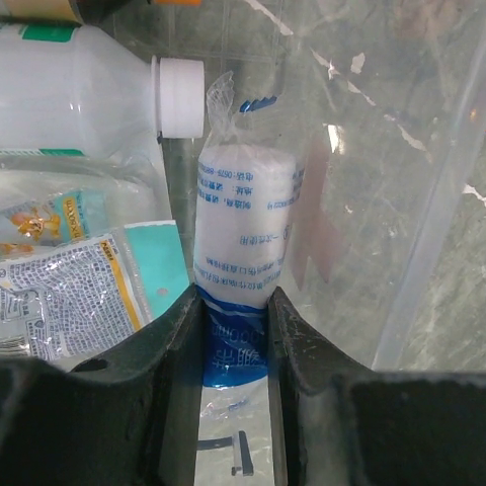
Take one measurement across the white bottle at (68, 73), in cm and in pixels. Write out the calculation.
True span ≈ 4.2 cm
Opposite edges: (66, 155), (70, 26)
Apparent span = √((70 − 66)² + (155 − 26)²) = 129 px
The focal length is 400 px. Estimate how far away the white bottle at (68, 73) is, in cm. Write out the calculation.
Depth = focal length × true span / apparent span = 400 × 4.2 / 129 = 13.0 cm
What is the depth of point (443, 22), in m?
0.176
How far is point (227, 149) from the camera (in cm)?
11.6
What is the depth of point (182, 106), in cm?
14.5
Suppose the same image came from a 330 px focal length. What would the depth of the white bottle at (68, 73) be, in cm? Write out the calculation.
Depth = focal length × true span / apparent span = 330 × 4.2 / 129 = 10.7 cm
